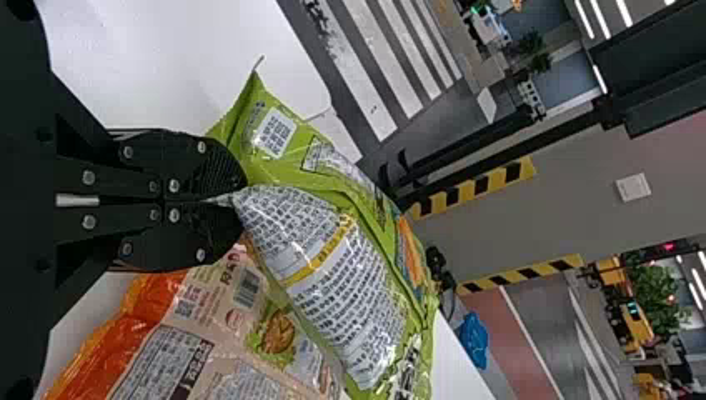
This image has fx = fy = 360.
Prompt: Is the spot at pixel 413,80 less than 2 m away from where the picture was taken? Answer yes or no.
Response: no

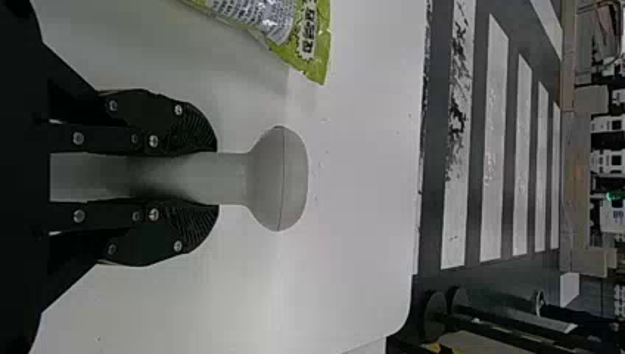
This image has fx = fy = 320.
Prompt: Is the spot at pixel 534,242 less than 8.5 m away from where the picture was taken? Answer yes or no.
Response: yes

